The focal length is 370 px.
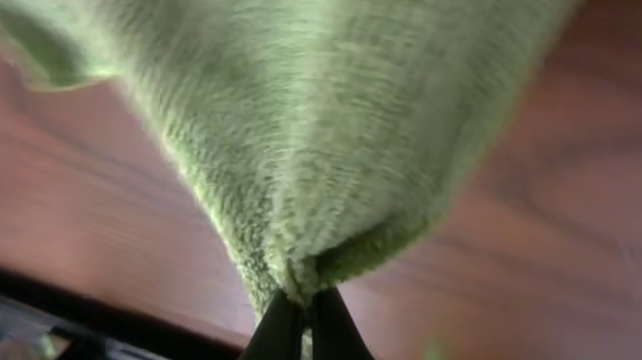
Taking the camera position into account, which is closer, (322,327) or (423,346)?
(322,327)

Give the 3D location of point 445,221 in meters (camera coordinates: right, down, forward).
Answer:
(0.050, 0.016, 0.152)

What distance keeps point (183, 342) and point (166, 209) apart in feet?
0.389

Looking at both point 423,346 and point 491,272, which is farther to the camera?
point 423,346

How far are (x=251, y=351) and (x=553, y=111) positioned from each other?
120 millimetres

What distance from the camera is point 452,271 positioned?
16.8cm

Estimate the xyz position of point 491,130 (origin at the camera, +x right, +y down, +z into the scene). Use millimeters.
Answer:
(59, -17, 130)

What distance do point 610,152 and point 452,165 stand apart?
49 millimetres

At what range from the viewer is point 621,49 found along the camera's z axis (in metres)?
0.111

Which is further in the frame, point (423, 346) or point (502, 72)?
point (423, 346)

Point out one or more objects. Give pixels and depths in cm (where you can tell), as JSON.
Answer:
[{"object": "dark wooden table", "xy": [581, 196], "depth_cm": 13.6}, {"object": "light-green microfibre cloth", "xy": [318, 114]}]

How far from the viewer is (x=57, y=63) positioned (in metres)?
0.153

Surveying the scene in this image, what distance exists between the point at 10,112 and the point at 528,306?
0.273 m

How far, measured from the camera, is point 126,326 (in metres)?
0.269

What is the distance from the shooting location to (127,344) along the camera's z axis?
0.854 ft

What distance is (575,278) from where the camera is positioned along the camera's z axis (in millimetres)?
155

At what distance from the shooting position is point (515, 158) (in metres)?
0.135

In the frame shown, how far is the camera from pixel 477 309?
176 millimetres
